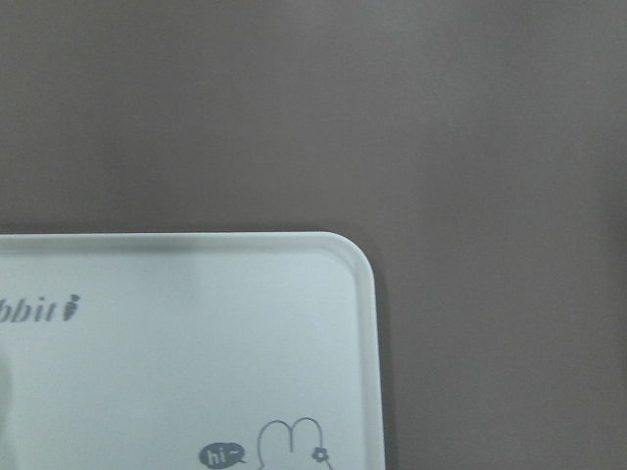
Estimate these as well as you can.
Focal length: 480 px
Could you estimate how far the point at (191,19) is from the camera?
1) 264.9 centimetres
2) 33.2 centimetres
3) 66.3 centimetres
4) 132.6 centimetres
2
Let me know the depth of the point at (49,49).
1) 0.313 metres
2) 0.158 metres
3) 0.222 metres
1
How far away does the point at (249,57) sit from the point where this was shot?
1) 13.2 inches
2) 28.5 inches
1
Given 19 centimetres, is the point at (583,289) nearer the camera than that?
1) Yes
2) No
2
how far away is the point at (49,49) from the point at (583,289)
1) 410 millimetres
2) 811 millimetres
1
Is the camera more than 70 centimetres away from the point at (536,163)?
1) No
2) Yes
1
